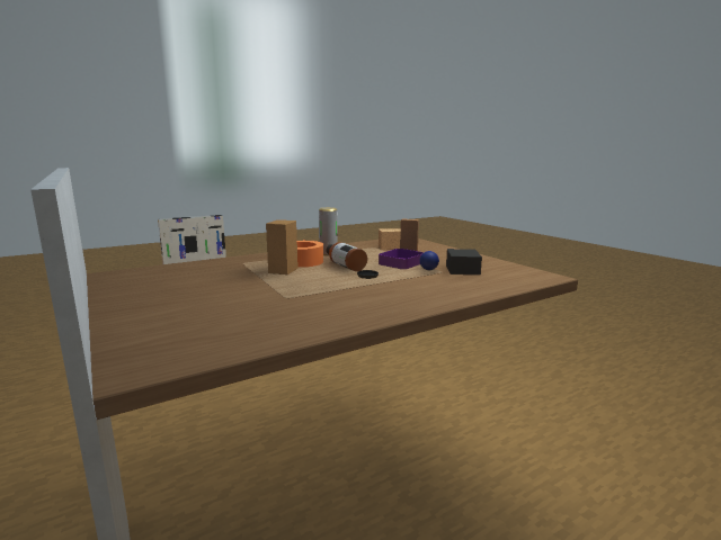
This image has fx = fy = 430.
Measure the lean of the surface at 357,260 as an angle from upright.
0°
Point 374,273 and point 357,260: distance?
5.7 centimeters
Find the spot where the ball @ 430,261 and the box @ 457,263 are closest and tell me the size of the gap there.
2.5 centimeters
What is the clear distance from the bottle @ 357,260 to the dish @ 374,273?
2.2 centimeters
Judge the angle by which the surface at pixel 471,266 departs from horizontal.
90°
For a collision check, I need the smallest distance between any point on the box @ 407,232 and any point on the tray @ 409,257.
1.7 centimeters
